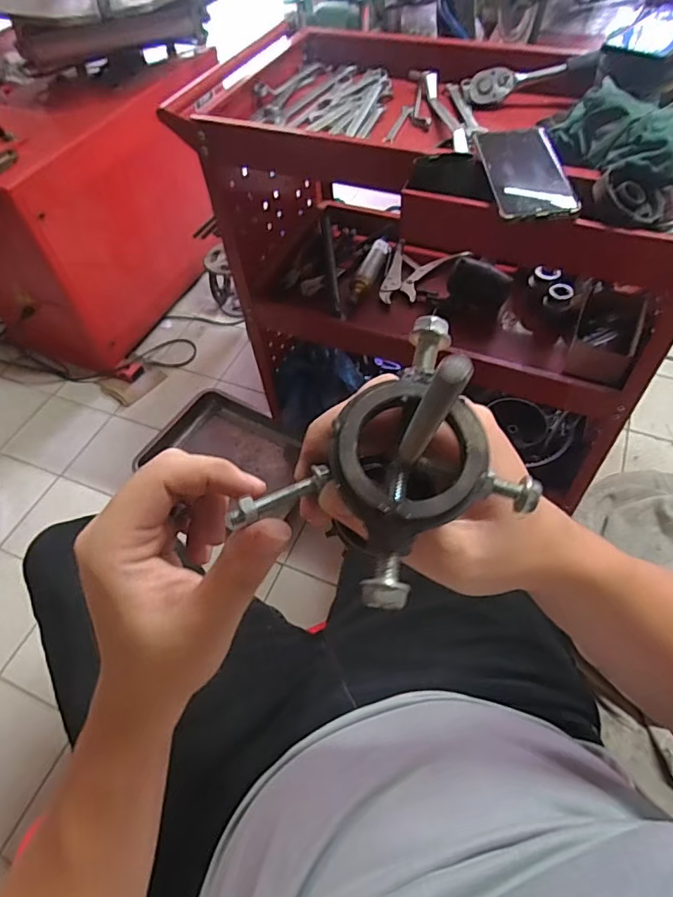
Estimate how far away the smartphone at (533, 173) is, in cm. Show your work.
Edge pixels: (474, 135), (579, 211)
Real size across the line of sight: about 13.5 cm
Size in pixels = sqrt((579 - 474)^2 + (211 - 135)^2) = 130 px
Focal length: about 520 px
Depth = focal length * real size / size in pixels = 520 * 13.5 / 130 = 54.0 cm
